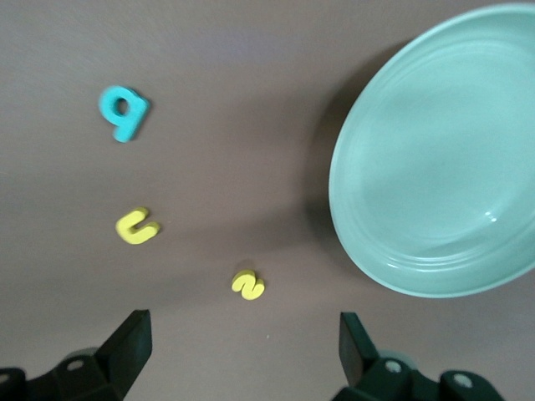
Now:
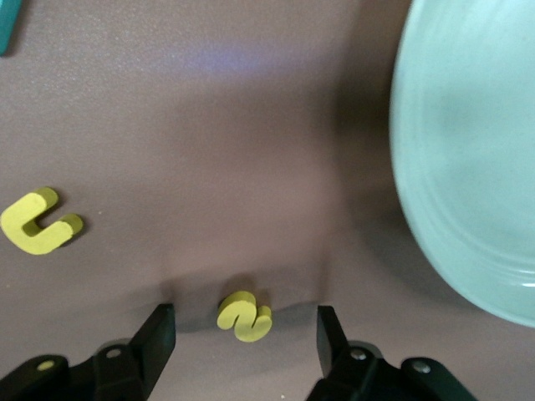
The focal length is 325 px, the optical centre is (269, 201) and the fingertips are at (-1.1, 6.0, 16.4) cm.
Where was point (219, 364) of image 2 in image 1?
[231, 314]
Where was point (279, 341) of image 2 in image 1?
[267, 299]
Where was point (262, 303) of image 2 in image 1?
[258, 276]
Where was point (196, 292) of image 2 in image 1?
[220, 269]
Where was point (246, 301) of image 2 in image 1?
[249, 275]
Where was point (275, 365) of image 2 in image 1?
[264, 315]
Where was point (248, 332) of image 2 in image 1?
[249, 293]
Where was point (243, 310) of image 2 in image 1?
[247, 280]
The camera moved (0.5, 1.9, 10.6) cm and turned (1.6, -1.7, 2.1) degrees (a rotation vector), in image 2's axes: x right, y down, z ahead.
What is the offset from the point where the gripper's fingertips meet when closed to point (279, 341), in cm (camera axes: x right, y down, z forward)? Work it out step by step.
In image 1: (267, 299)
Lens distortion: small
With the camera's turn undone = (267, 299) rotated by (-1.6, 1.7, -2.1) degrees = (280, 309)
Parallax in y = 309 − 341 = -32 px
Pixels from centre = 309 − 201 = 108 px
Depth = (focal length × move down − pixels from centre × move ahead) / parallax = (325 × 1.9 − 108 × 10.6) / (-32) = (617.5 − 1144.8) / (-32) = -527.3 / (-32) = 16.5 cm
Right of the camera = (x − centre x) × depth / focal length = (279 − 269) × 16.5 / 325 = 0.5 cm
Down from the camera = (y − centre y) × depth / focal length = (341 − 201) × 16.5 / 325 = 7.1 cm
From the fingertips = (right, down, depth) − fingertips = (0.5, 7.1, 16.5) − (-1.1, 6.0, 16.4) = (1.6, 1.1, 0.1) cm
Is that point where the fingertips would close? maybe
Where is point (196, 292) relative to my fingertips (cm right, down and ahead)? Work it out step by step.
In image 1: (220, 269)
Lens distortion: small
With the camera's turn undone = (220, 269) rotated by (-1.6, 1.7, -2.1) degrees = (232, 280)
Parallax in x = 232 − 196 = 36 px
Pixels from centre = 232 − 269 = -37 px
Depth = (focal length × move right − pixels from centre × move ahead) / parallax = (325 × 0.5 − (-37) × 10.6) / 36 = (162.5 − (-392.2)) / 36 = 554.7 / 36 = 15.4 cm
Right of the camera = (x − centre x) × depth / focal length = (196 − 269) × 15.4 / 325 = -3.5 cm
Down from the camera = (y − centre y) × depth / focal length = (292 − 201) × 15.4 / 325 = 4.3 cm
From the fingertips = (right, down, depth) − fingertips = (-3.5, 4.3, 15.4) − (-1.1, 6.0, 16.4) = (-2.4, -1.7, -1.0) cm
Is that point where the fingertips would close? maybe
